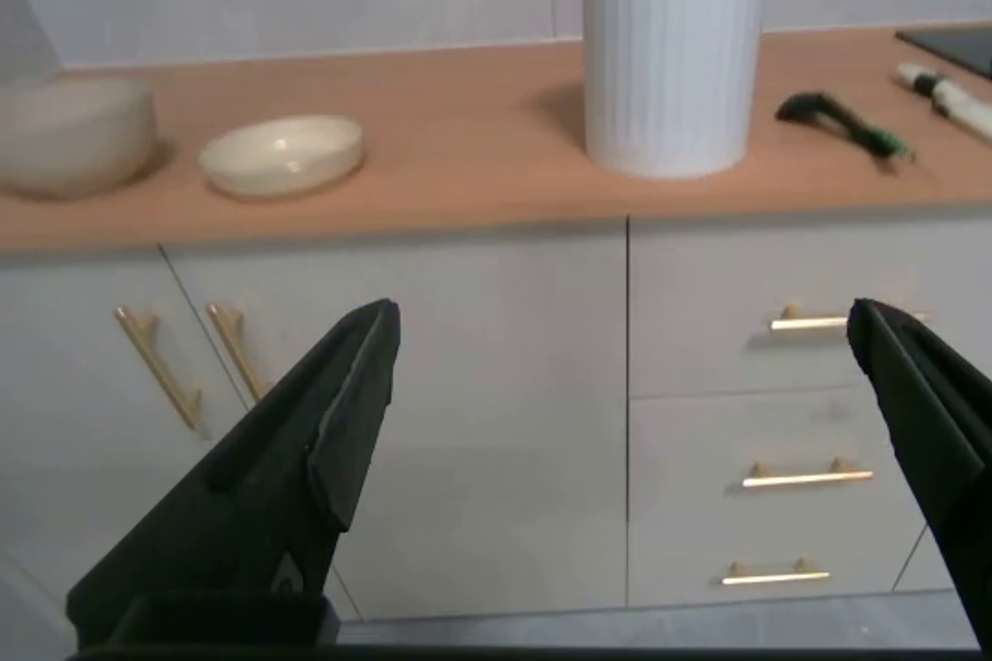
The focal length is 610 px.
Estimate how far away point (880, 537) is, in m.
0.773
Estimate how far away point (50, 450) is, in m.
0.632
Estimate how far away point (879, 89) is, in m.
0.642
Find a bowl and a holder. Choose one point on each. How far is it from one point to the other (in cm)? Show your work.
Bowl: at (72, 133), depth ≈ 44.6 cm
Holder: at (671, 83), depth ≈ 42.3 cm
Gap across the image ≈ 44.3 cm
Depth gap = 44.6 − 42.3 = 2.3 cm
Straight-line distance = √(gap across the image² + depth gap²) = √(44.3² + 2.3²) = 44.4 cm
